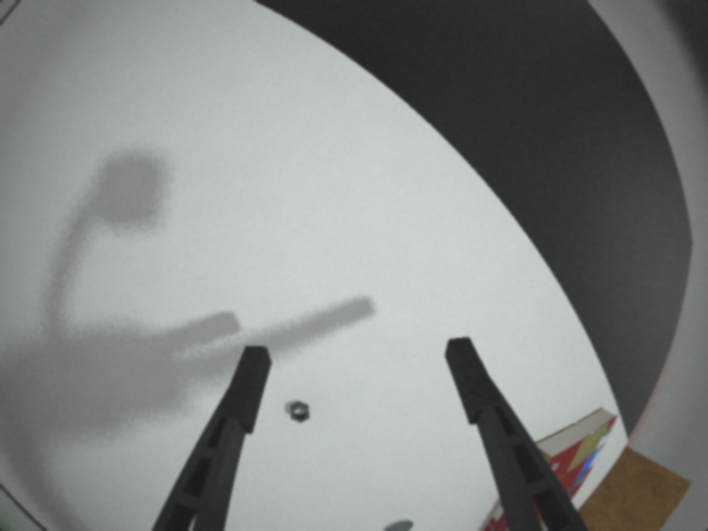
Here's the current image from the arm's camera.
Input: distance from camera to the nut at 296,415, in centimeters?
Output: 12.4 cm.
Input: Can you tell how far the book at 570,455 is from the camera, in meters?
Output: 0.154 m.
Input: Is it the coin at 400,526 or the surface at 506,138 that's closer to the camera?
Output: The coin at 400,526.
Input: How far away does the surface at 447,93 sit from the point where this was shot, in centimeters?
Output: 92.9 cm.
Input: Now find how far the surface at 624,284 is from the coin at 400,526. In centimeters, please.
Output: 229.6 cm.
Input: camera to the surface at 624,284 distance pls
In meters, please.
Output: 1.325 m.
